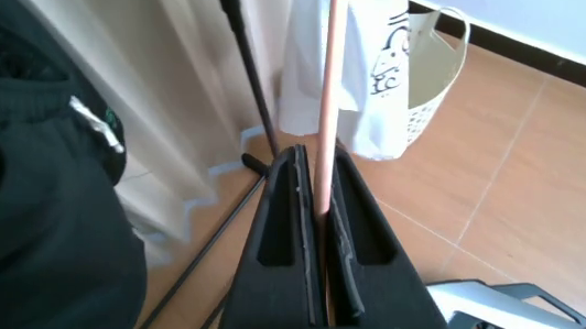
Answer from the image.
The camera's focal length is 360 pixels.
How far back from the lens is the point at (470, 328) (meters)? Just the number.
0.85
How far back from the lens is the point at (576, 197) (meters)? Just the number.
1.21
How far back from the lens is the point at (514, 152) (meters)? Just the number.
1.31
